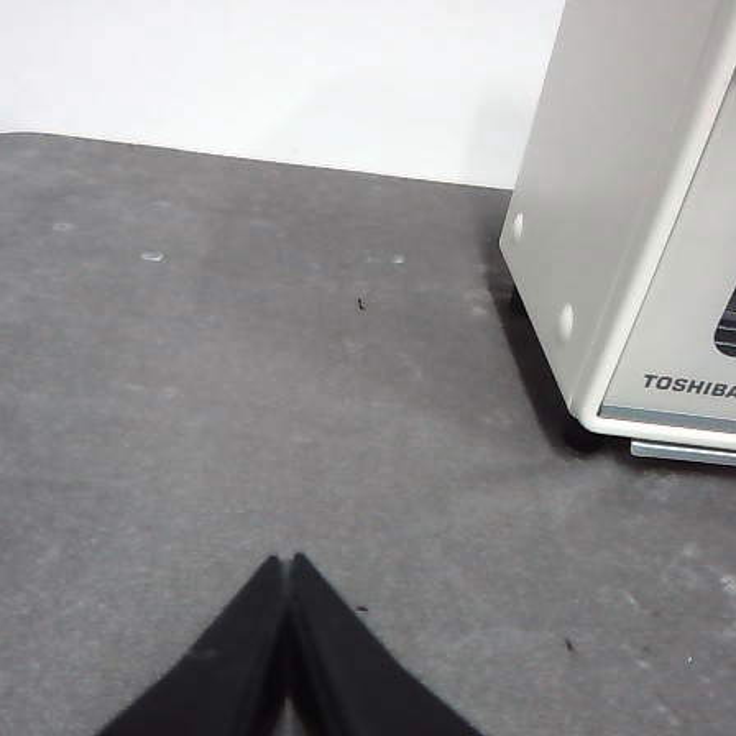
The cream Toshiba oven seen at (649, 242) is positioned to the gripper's right.
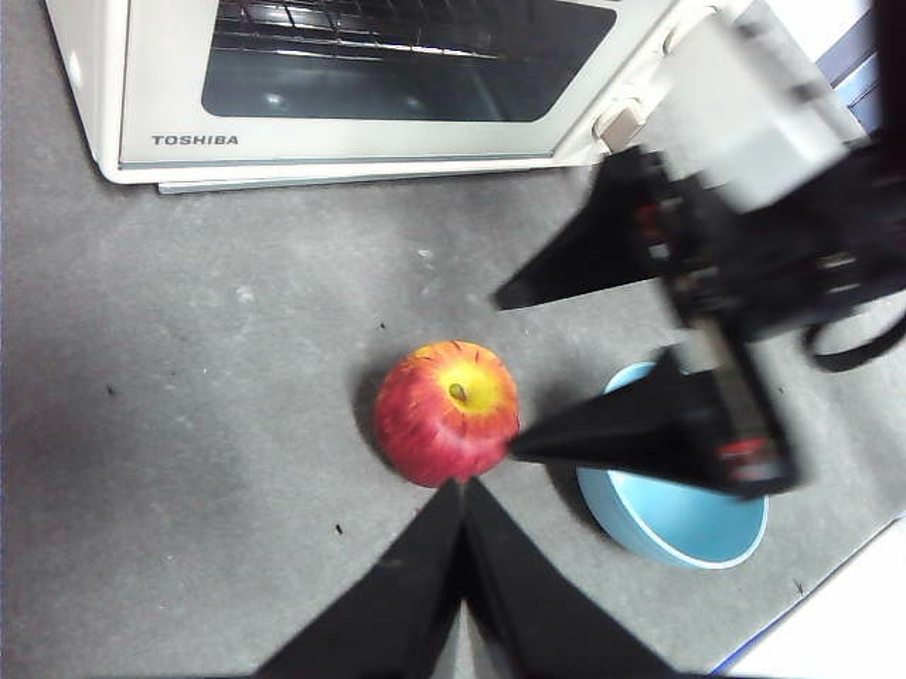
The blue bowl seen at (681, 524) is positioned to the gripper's right.
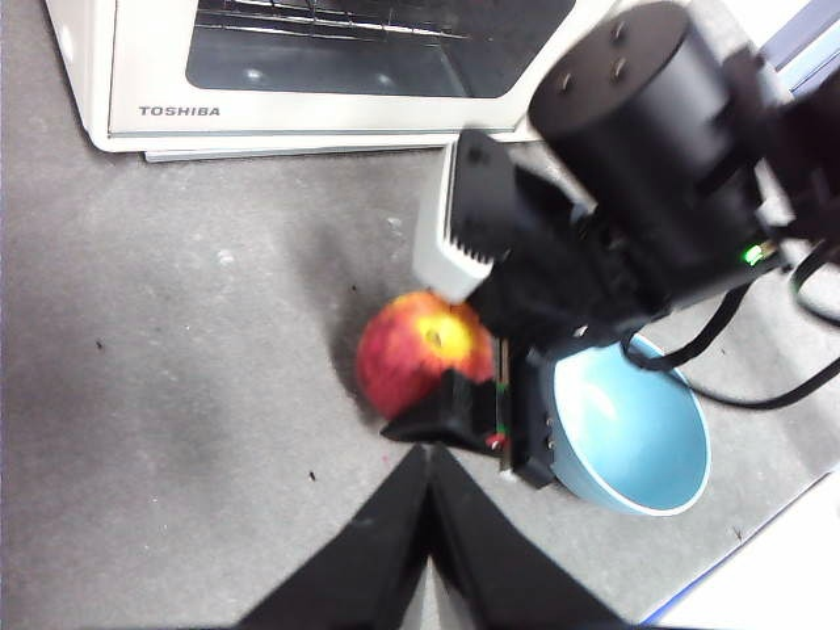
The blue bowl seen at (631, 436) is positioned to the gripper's right.
